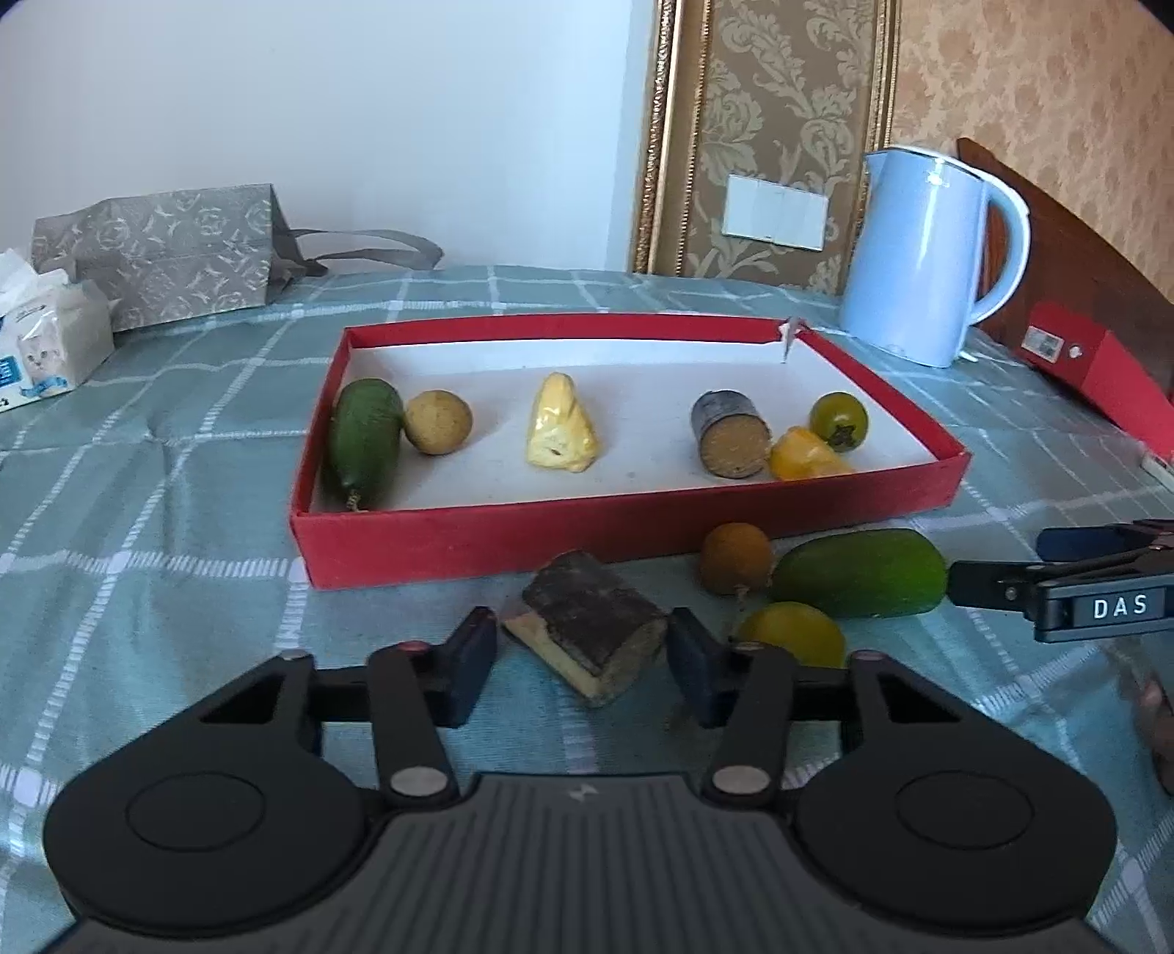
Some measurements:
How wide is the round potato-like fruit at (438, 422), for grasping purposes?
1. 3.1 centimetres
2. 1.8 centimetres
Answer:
1.
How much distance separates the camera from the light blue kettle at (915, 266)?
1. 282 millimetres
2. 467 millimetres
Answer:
2.
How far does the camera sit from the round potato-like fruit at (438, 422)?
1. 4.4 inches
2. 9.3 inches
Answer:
2.
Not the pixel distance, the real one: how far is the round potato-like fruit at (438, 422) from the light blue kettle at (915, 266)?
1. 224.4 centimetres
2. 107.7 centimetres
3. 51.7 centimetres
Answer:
3.
